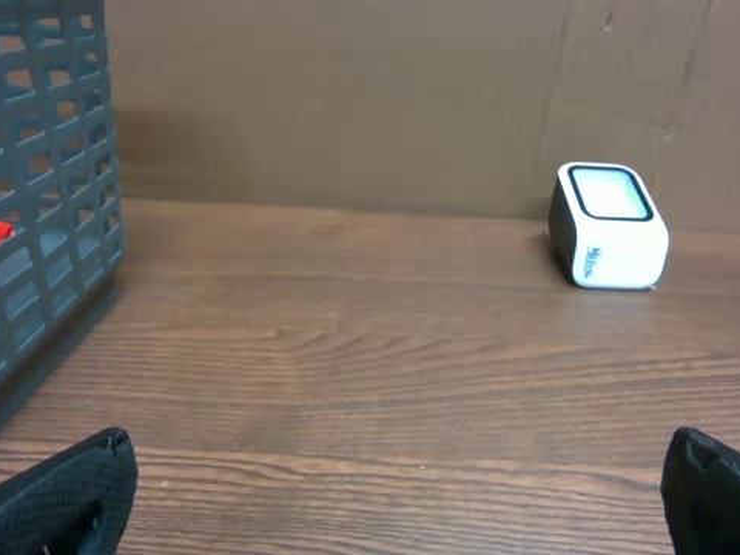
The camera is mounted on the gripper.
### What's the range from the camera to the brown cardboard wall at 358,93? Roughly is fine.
I'd estimate 0.56 meters.

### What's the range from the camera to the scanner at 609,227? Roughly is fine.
I'd estimate 0.45 meters.

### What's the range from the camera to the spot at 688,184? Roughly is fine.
I'd estimate 0.58 meters.

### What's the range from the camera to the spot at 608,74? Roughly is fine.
I'd estimate 0.53 meters.

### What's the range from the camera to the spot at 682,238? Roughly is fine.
I'd estimate 0.57 meters.

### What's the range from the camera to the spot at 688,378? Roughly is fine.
I'd estimate 0.36 meters.

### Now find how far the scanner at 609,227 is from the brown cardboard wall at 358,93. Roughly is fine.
They're about 0.31 meters apart.

